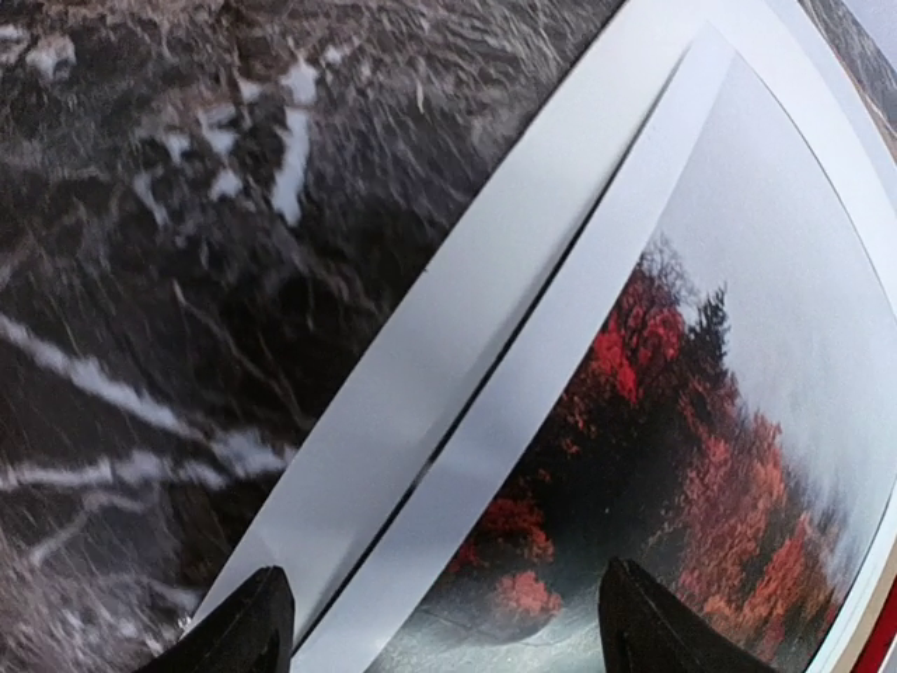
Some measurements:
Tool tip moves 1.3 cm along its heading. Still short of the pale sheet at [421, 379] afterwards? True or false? True.
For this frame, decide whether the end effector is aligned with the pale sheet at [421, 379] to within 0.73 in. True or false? False.
